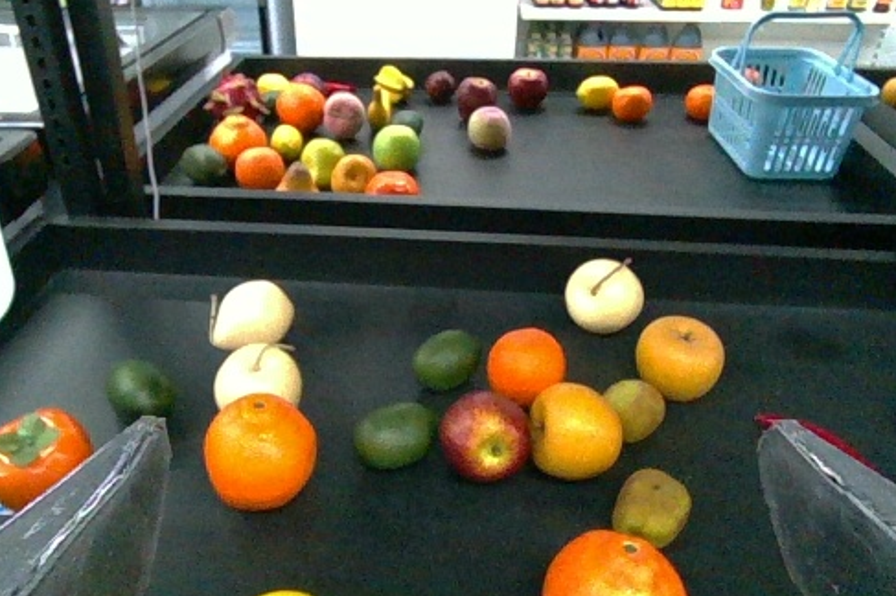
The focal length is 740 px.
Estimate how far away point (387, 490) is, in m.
0.663
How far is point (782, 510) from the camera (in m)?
0.096
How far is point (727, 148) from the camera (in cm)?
132.8
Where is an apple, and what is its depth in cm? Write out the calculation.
Pixel: (482, 424)
Endpoints: (485, 390), (485, 481)
Size in the image = 481 - 390 = 91 px
True size: about 8.1 cm
Distance = focal length * true size / size in the image = 740 * 8.1 / 91 = 65.9 cm
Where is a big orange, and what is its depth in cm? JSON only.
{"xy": [613, 593], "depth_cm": 48.7}
